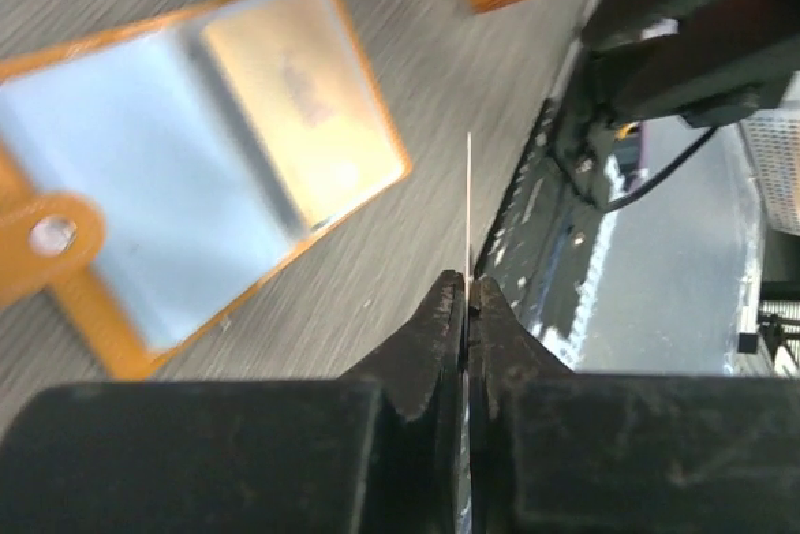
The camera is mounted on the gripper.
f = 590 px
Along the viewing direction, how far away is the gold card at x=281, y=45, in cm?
22.9 centimetres
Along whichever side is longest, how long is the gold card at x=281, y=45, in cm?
8.9 centimetres
